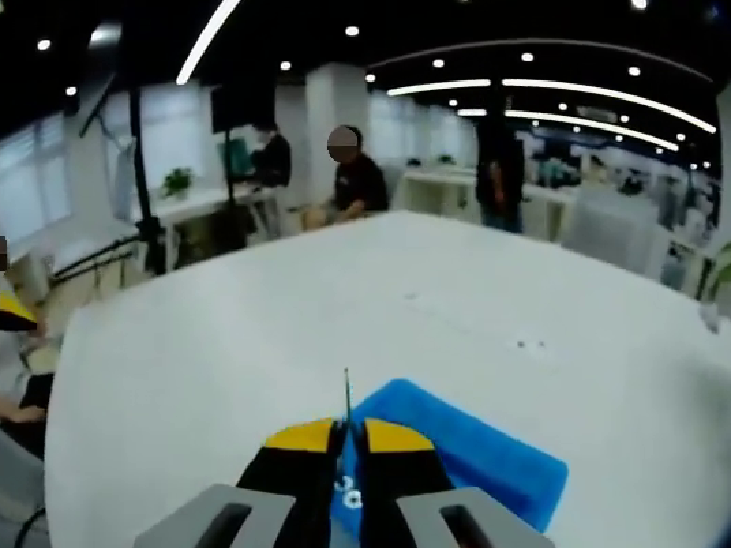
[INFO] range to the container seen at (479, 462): 18.4 cm
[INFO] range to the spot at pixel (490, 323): 40.1 cm
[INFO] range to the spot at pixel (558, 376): 28.3 cm
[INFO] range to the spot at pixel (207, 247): 226.0 cm
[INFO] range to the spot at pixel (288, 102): 376.9 cm
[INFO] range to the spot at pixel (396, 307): 45.4 cm
